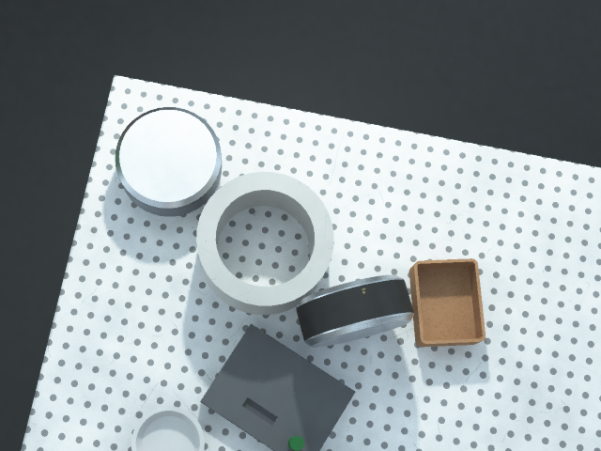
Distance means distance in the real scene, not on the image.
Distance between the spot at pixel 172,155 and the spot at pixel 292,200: 10.2cm
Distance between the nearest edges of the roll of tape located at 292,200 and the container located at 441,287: 6.7cm
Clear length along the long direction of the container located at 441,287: 6.1cm
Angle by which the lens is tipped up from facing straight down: 14 degrees
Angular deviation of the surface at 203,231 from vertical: 90 degrees
